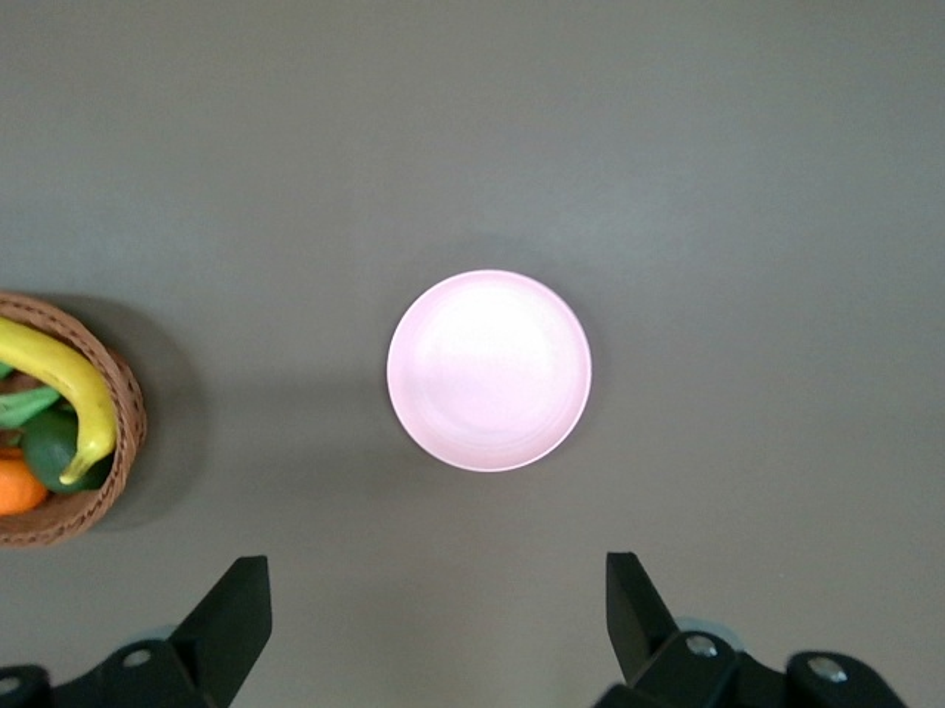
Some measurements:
Left or right of the gripper: the pink plate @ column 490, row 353? Answer: Right
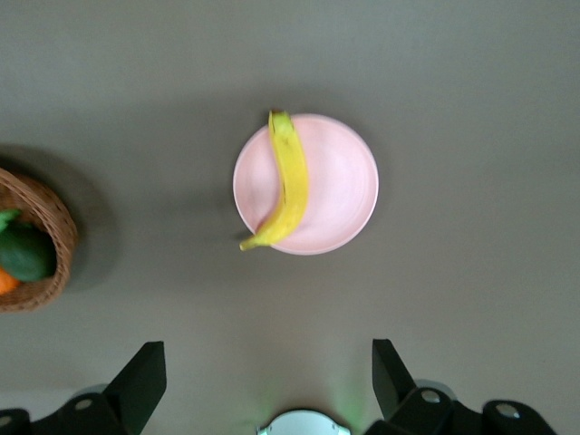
Left or right of the gripper: the pink plate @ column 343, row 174? Answer: Right
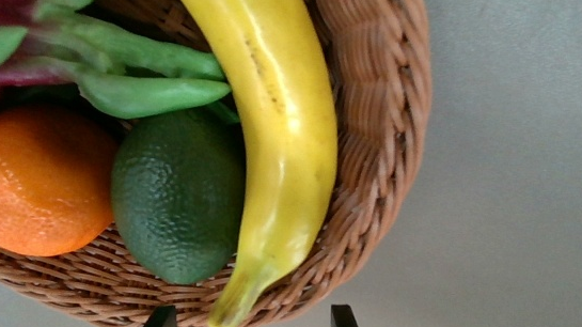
Left or right of the gripper: the green fruit @ column 178, row 166? Answer: Left
